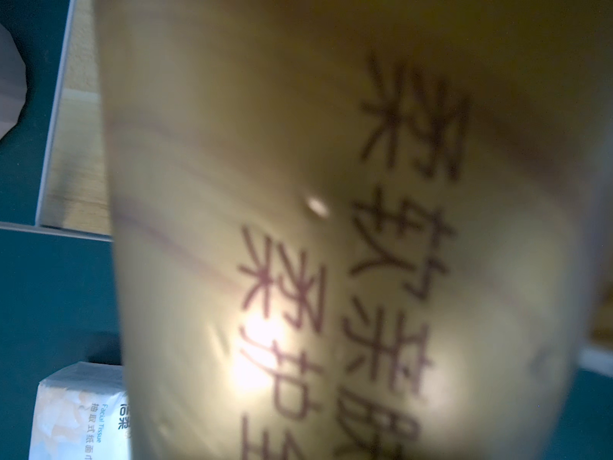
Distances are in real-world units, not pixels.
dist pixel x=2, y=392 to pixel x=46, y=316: 9.1 cm
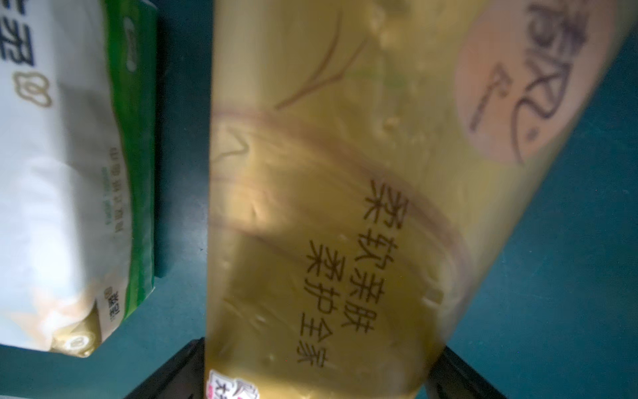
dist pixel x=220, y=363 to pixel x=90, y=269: 6.7 cm
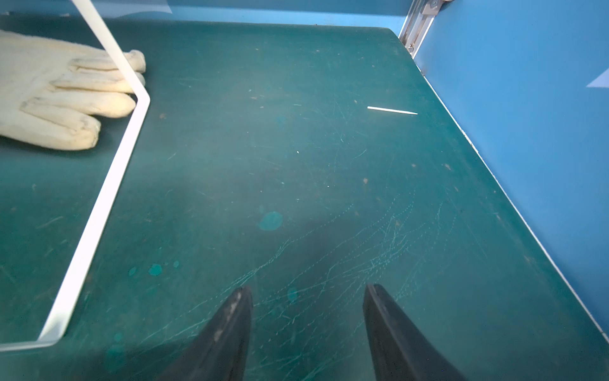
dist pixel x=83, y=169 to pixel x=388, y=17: 48.7 cm
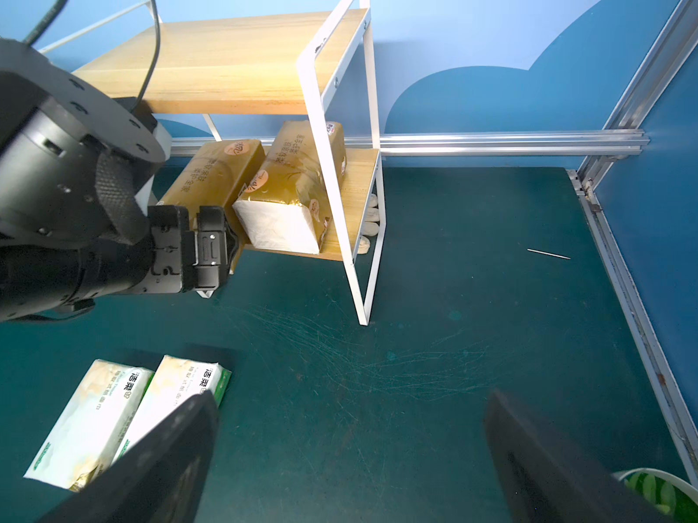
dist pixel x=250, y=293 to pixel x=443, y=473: 38.9 cm
